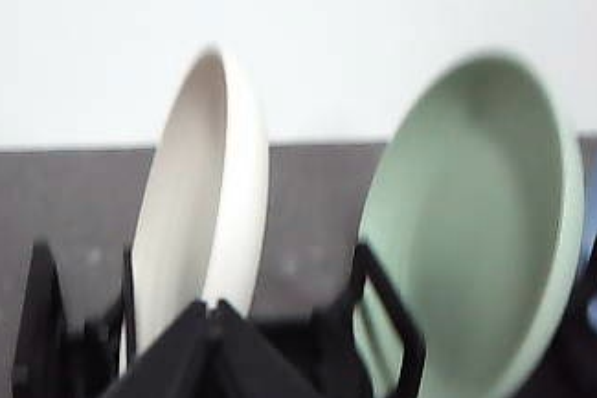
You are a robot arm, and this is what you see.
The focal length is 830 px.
Question: how far the pale green plate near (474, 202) from gripper fingers
Answer: It measures 37.2 cm.

